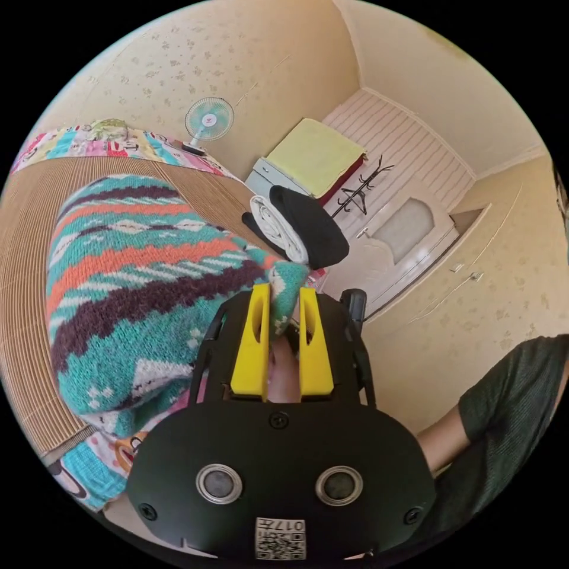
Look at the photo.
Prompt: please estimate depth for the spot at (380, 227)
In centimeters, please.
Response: 215.8

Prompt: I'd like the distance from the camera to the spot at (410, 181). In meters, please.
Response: 1.796

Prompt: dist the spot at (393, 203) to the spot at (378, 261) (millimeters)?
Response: 927

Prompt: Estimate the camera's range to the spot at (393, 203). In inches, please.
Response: 78.2

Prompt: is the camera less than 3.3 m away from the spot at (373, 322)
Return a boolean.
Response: true

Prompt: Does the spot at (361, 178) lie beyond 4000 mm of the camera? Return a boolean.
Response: false

